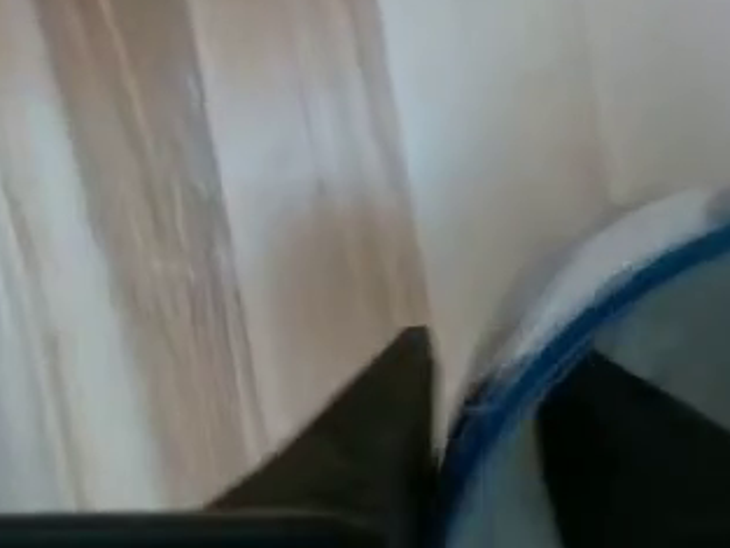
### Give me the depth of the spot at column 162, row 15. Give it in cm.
19.4 cm.

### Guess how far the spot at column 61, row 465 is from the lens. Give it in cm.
20.3 cm.

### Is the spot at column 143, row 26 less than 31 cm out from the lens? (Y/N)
Y.

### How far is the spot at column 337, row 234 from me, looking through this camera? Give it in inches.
7.5 in.

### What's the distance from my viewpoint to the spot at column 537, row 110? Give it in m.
0.183 m.

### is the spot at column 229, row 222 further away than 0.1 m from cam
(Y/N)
Y.

